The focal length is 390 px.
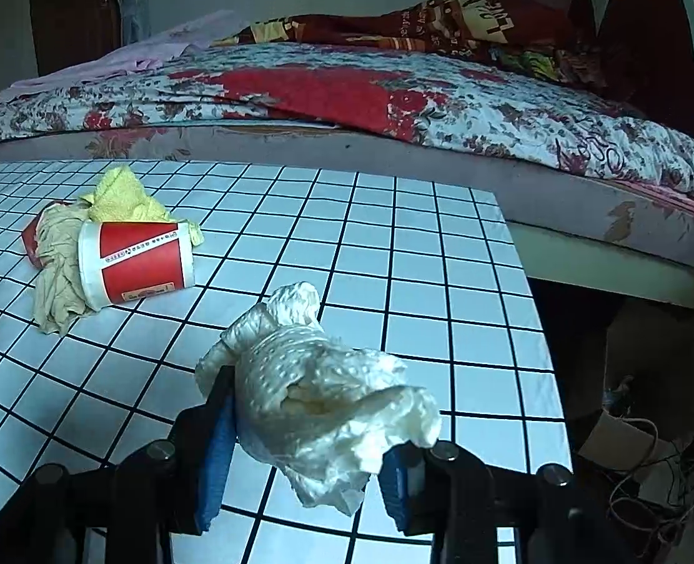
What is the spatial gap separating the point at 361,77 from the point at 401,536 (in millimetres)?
581

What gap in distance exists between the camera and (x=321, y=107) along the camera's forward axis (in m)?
0.479

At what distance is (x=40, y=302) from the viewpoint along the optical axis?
20.4 cm

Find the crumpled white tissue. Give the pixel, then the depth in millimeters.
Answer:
(320, 399), 92 millimeters

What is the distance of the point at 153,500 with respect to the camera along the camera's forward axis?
0.187ft

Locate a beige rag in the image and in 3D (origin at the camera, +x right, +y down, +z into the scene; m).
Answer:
[58,255], at (-0.201, -0.019, 0.214)

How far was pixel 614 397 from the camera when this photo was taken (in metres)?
0.669

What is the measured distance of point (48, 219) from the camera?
22.7cm

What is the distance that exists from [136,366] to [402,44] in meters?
1.235

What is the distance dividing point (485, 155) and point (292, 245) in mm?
307

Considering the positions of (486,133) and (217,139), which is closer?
(486,133)

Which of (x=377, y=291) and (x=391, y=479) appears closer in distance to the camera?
(x=391, y=479)

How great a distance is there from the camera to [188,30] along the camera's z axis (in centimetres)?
127.6

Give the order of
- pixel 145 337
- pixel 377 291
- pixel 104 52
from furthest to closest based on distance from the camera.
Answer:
pixel 104 52 > pixel 377 291 > pixel 145 337

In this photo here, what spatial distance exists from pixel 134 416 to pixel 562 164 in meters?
0.555

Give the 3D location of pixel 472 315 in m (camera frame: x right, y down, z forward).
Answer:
(0.092, 0.024, 0.269)

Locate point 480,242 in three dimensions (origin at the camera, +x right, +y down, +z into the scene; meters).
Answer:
(0.127, -0.037, 0.346)

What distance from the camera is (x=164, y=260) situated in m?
0.239

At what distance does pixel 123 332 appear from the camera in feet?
0.773
